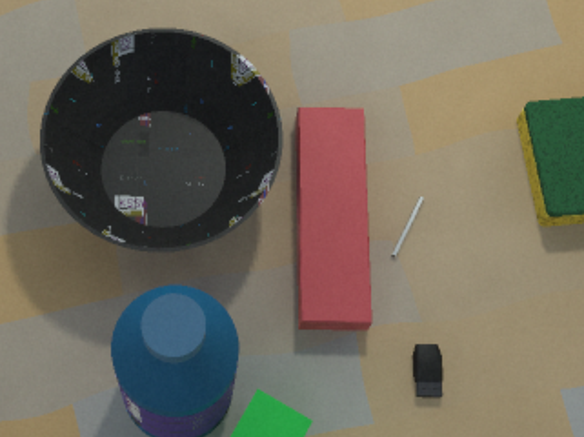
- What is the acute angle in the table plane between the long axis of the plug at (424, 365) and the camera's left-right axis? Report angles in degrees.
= 89
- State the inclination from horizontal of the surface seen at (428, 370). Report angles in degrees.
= 3
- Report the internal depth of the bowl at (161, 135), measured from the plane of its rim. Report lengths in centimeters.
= 5
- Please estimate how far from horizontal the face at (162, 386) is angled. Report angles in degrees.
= 58
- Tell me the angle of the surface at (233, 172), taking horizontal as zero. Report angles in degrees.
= 55
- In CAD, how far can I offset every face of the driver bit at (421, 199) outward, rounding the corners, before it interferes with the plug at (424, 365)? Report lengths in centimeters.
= 5
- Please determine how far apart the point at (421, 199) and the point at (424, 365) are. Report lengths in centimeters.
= 10
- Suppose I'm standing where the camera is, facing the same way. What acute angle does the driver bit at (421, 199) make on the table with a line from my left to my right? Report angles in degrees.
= 64
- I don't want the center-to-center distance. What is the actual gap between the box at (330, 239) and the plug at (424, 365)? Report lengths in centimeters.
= 3
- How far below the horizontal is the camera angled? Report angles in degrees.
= 71
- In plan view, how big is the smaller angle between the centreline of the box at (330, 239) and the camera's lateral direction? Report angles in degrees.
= 89
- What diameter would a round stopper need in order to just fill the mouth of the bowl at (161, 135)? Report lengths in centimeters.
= 14
